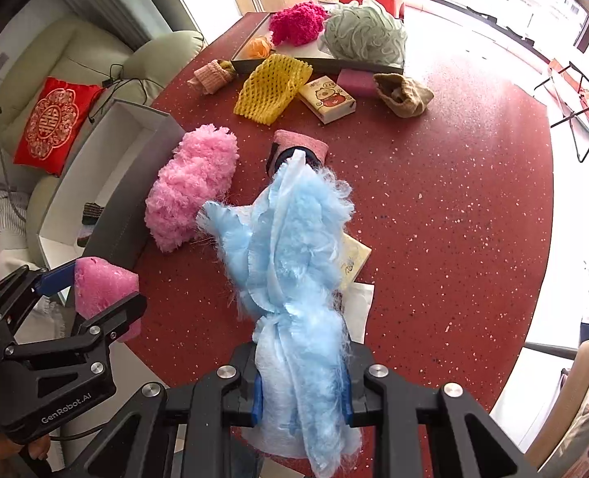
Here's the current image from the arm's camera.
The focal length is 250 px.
> i need the depth for the speckled red tabletop at [450, 194]
[1] 13.1 cm [2] 26.8 cm
[2]
> What's the distance from my viewpoint to the surface at [221, 413]?
[1] 5.6 cm [2] 2.7 cm [3] 11.5 cm
[1]
> What's the z-distance of the surface at [452, 161] from the camera?
[1] 18.6 cm [2] 12.4 cm [3] 27.9 cm
[3]
> For this image, determine the depth of the surface at [274, 340].
[1] 5.8 cm [2] 4.0 cm [3] 2.8 cm [4] 8.5 cm
[4]
> Work out how far the surface at [221, 413] is from the speckled red tabletop at [450, 194].
[1] 52.4 cm [2] 32.0 cm
[2]
> How far from the camera would you say the surface at [364, 383] is?
[1] 11.7 cm [2] 7.0 cm
[2]
> Tell me the distance between the camera and the surface at [333, 140].
[1] 17.3 cm [2] 57.3 cm [3] 31.5 cm
[3]
